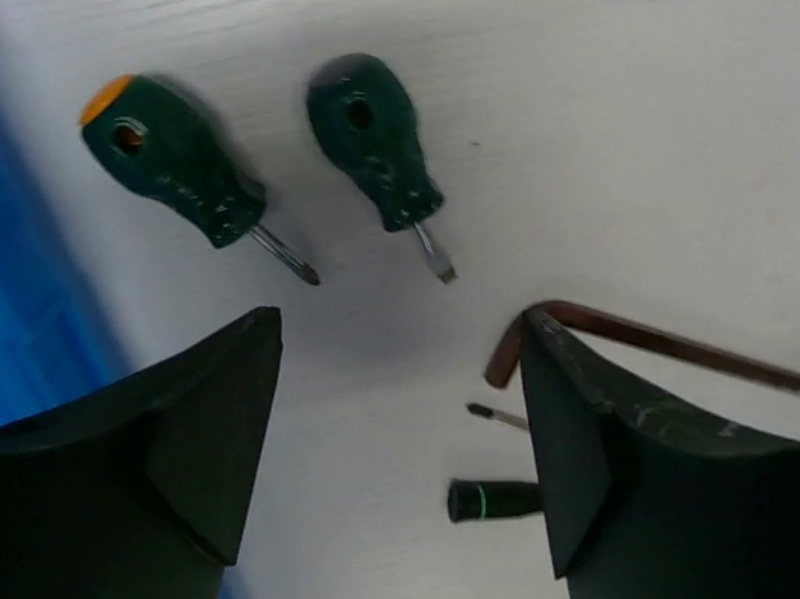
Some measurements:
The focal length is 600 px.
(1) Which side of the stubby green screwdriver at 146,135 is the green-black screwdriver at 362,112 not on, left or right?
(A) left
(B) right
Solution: (A)
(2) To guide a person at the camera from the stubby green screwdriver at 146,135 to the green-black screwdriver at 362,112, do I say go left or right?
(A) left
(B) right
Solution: (B)
